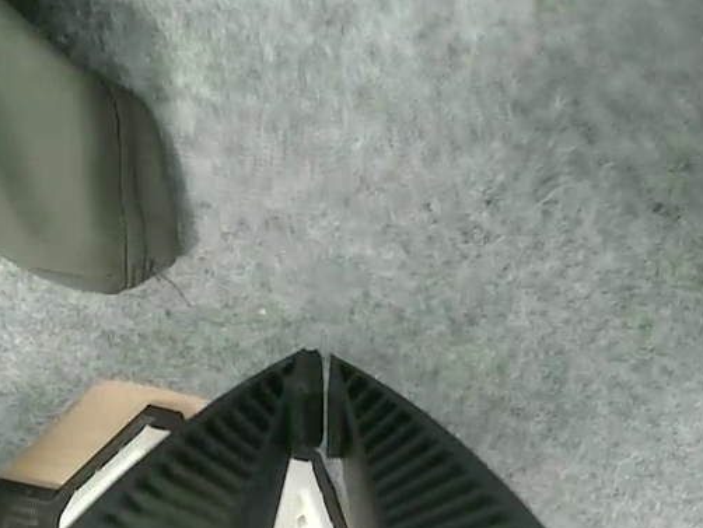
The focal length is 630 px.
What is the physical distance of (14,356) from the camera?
23.2cm

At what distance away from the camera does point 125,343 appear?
0.230m

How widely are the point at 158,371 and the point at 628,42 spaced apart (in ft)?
0.632

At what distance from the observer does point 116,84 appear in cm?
19.3

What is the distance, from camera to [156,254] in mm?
209

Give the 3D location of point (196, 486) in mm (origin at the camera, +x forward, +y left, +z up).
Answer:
(92, 22, -32)

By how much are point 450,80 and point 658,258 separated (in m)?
0.095

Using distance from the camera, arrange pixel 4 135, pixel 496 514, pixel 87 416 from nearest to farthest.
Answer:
1. pixel 496 514
2. pixel 4 135
3. pixel 87 416

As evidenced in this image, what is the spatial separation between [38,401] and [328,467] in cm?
11.2

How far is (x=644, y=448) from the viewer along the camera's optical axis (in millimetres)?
244

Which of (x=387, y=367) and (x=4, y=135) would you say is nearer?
(x=4, y=135)

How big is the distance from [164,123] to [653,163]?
0.515ft

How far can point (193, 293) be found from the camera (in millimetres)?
223

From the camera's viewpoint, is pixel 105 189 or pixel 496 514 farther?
pixel 105 189

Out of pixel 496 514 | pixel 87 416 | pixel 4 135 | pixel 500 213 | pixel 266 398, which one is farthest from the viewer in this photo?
pixel 87 416

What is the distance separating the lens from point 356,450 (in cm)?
10.7

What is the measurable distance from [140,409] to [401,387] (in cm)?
10.0

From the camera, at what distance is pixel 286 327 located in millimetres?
227

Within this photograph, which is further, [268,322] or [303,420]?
[268,322]

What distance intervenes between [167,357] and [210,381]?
18mm

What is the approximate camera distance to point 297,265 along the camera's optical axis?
0.218 metres

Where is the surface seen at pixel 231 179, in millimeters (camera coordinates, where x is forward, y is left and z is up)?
(208, 39, 27)

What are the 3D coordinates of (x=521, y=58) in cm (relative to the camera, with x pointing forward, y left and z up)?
(19.2, -5.2, 6.3)
